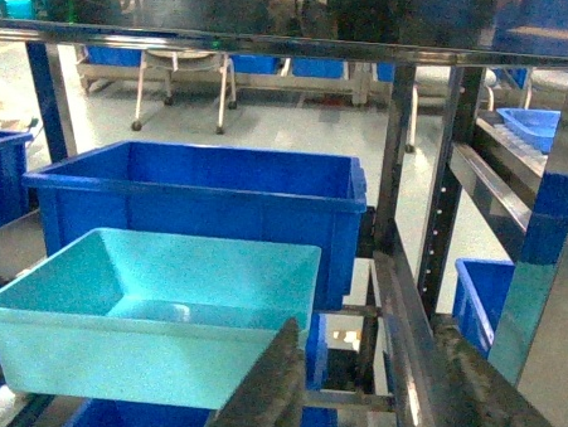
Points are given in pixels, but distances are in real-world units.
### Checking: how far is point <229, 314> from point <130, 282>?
About 15.4cm

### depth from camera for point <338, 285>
About 74.6cm

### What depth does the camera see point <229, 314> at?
About 71.2cm

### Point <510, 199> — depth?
About 60.8cm

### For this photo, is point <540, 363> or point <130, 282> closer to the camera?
Point <540, 363>

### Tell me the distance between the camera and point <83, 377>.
About 52.2cm

